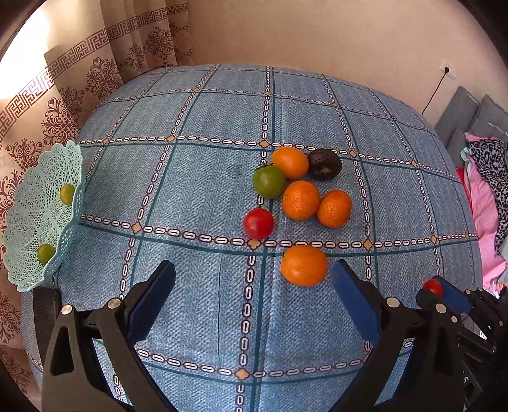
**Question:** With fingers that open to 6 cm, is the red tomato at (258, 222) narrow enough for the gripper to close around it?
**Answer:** Yep

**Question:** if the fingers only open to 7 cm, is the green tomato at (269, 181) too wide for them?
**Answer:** Nope

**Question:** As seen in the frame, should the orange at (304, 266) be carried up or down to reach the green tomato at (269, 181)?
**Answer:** Up

